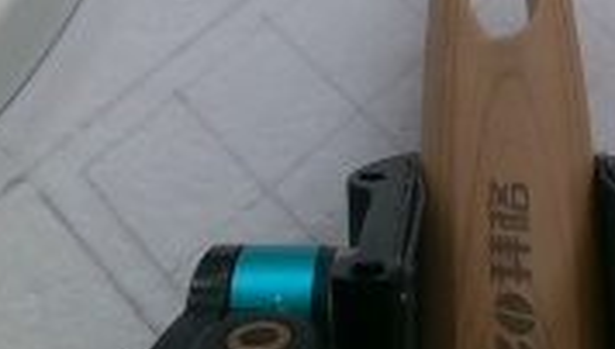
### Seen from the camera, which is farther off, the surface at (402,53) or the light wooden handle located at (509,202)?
The surface at (402,53).

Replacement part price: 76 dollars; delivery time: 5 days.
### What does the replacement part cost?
The replacement part costs 76 dollars.

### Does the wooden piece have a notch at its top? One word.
Yes

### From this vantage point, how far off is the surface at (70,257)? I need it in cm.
~12.5 cm.

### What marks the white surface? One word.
Lines

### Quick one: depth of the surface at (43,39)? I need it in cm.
~13.9 cm.

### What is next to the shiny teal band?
The teal band is next to black parts.

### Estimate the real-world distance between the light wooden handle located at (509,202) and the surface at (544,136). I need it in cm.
~0.9 cm.

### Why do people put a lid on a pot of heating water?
To make it boil faster

